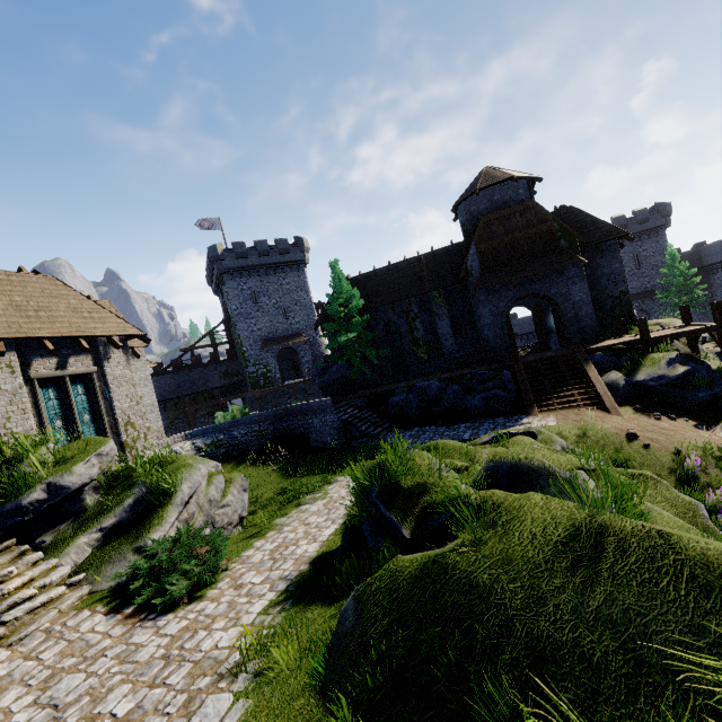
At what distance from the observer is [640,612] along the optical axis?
10.6 ft

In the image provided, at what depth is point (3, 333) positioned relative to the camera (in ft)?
40.3

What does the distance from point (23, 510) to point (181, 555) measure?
4.00m

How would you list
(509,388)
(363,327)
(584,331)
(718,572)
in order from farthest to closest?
(363,327)
(584,331)
(509,388)
(718,572)

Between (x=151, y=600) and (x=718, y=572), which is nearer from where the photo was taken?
(x=718, y=572)

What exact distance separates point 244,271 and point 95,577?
3867 centimetres

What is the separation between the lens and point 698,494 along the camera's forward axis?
10156 mm

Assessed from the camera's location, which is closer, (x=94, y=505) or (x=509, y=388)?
(x=94, y=505)

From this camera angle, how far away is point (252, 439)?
20.6m

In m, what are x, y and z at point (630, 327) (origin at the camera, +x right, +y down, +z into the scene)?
(17.03, -2.11, 22.84)

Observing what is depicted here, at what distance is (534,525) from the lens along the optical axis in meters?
4.43

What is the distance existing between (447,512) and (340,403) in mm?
17629

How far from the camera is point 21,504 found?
8156mm

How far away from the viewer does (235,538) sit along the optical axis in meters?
9.95

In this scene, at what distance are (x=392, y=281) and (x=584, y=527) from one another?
83.6 feet

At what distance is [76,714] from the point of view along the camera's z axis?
470cm

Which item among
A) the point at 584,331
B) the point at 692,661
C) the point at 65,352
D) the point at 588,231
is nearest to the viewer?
the point at 692,661

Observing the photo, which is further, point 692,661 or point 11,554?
point 11,554

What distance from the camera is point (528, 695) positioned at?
315cm

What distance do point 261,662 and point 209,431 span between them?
1721 cm

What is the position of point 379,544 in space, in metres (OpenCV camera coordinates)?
(0.33, 3.26, 6.41)

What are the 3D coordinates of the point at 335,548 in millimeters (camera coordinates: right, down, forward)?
(-555, 4106, 7891)

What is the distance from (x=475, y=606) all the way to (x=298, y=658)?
8.69 feet
